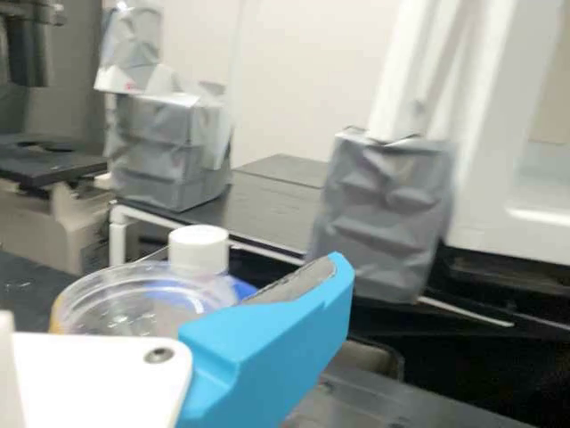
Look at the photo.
distance from camera to pixel (503, 155), in centimeters? Number only.
28.6
How far off is pixel (452, 203) from whoever took this picture, in centimeters? Number only.
30.7
checking depth order, pixel (19, 275) or pixel (533, 400) nearer the camera?
pixel (19, 275)
